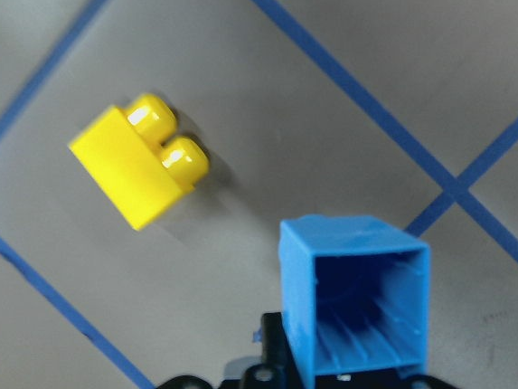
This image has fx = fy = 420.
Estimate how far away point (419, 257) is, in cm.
11.9
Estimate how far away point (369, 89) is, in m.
0.26
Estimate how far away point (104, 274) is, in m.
0.28
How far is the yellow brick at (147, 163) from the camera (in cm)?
24.1
